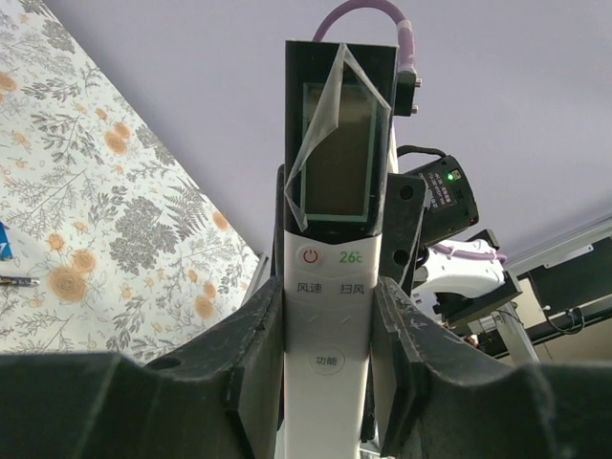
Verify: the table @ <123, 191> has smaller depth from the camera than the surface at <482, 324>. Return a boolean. true
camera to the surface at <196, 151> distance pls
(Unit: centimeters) 83.5 cm
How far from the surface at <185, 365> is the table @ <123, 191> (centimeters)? 64.8 cm
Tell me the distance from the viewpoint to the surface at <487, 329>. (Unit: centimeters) 106.8 cm
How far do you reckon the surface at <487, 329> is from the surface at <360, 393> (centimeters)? 107.2 cm
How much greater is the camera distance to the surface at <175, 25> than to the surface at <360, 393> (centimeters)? 59.7 cm
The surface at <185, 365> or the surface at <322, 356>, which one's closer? the surface at <185, 365>
